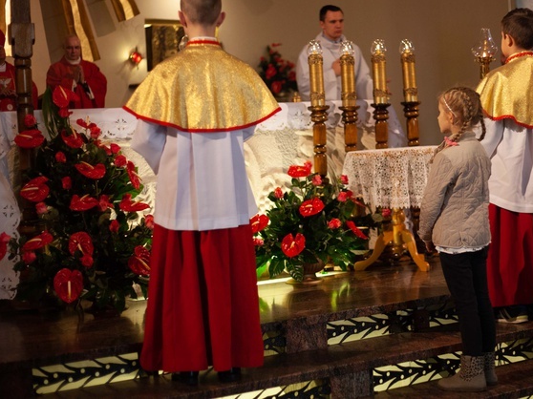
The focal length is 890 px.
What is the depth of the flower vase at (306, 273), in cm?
539.8
